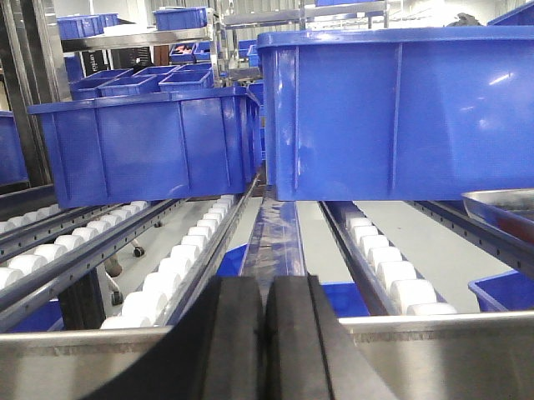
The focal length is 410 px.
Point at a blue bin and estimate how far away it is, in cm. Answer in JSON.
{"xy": [386, 114], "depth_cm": 42.4}
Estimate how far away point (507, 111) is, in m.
0.428
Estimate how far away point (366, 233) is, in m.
0.408
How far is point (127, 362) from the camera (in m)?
0.186
